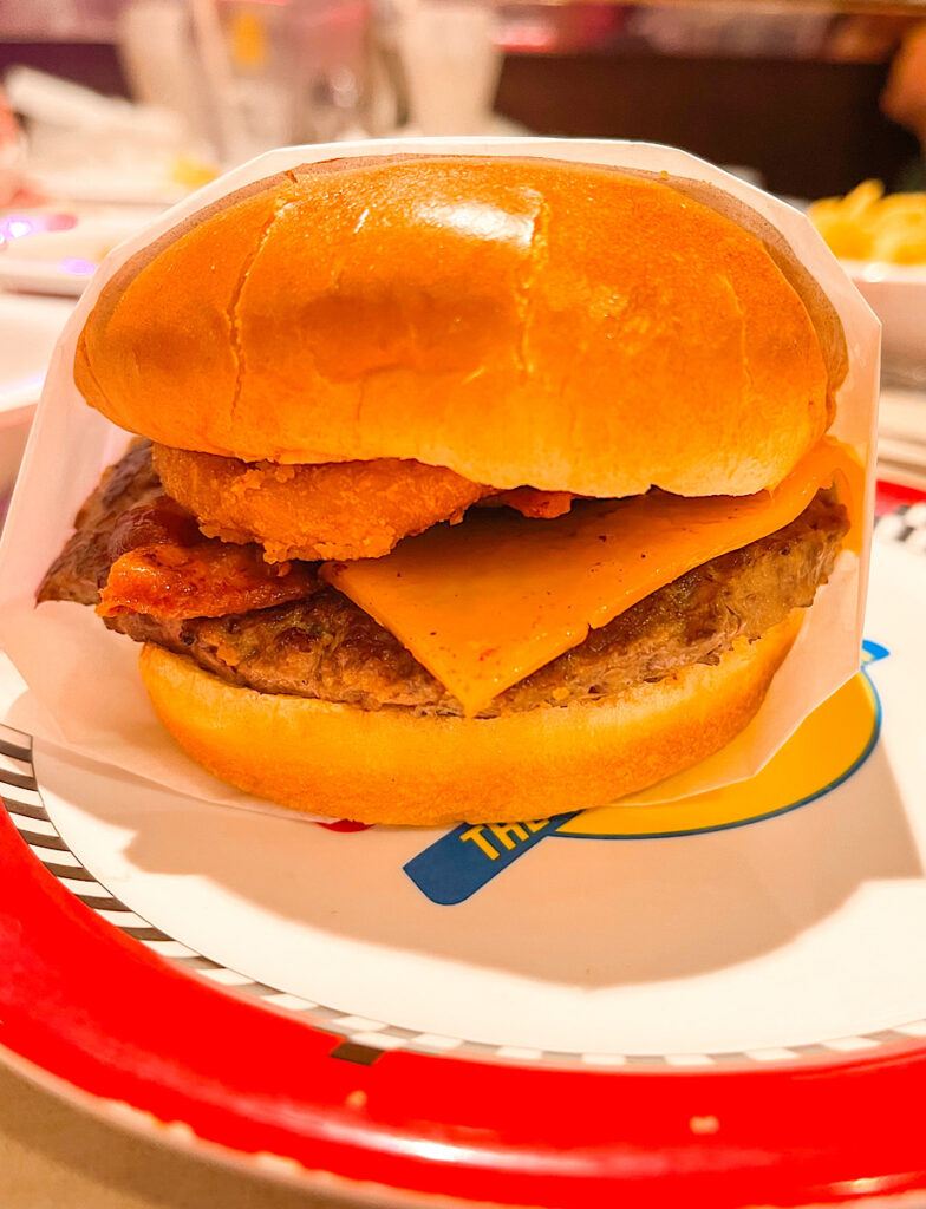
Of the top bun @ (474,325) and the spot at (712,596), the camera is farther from the spot at (712,596).
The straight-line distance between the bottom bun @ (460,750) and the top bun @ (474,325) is 0.06 metres.
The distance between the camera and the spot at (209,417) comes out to 0.20 metres.
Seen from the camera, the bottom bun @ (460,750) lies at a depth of 0.21 metres.
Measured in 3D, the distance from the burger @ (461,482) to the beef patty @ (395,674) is 0.03 metres.
